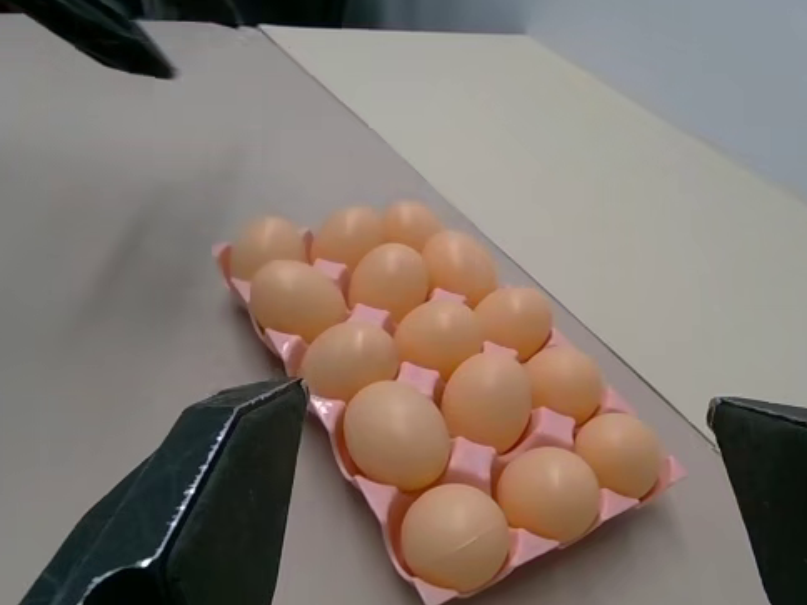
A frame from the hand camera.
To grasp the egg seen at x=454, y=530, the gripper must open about 4 cm.
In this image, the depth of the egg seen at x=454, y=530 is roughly 23 cm.
